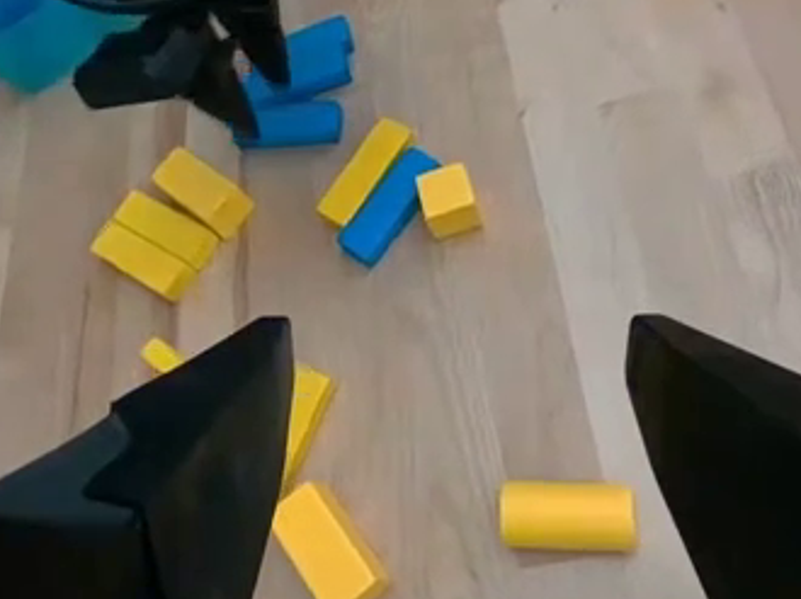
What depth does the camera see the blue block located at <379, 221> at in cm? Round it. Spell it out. Forty-seven centimetres
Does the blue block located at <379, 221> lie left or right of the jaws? Left
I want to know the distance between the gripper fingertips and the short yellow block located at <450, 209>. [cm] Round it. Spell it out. Thirty-four centimetres
